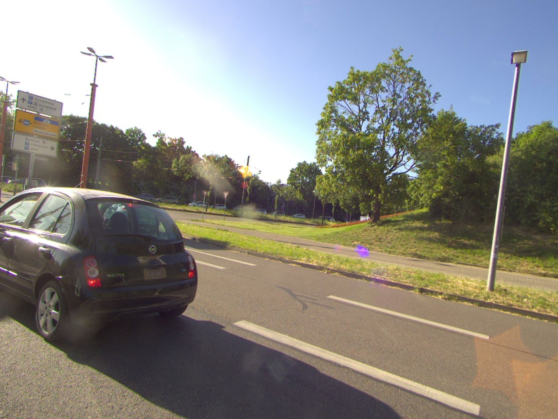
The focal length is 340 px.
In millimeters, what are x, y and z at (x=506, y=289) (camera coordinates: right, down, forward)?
(6212, 2096, 9156)

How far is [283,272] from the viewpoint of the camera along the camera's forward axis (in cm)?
971

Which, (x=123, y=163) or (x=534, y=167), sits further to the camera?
(x=123, y=163)

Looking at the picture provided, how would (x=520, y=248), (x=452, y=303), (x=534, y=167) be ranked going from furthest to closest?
(x=534, y=167) → (x=520, y=248) → (x=452, y=303)

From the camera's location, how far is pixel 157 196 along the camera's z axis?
74.0 metres

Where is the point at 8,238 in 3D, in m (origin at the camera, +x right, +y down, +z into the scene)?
(-3.23, 0.34, 4.22)

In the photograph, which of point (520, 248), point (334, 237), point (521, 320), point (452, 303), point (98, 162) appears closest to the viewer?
point (521, 320)

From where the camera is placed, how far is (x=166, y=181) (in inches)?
2956

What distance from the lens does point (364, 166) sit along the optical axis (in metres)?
21.0

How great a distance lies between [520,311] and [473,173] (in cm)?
1632

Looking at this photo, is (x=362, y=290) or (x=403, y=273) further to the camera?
(x=403, y=273)

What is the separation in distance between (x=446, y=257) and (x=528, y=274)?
323cm

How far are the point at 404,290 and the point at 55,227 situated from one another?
8.13 m

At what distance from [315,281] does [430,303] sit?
2775 mm

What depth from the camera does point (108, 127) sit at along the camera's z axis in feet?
224

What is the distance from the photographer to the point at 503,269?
1392 cm

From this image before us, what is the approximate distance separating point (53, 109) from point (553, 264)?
1070 inches

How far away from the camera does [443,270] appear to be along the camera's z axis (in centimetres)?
1278

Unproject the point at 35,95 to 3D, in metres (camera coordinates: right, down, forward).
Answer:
(-14.13, -6.36, 20.67)

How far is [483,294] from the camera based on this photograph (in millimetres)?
8653

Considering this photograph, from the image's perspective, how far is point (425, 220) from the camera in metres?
21.8

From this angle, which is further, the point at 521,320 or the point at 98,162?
the point at 98,162

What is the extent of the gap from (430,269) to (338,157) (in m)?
9.41
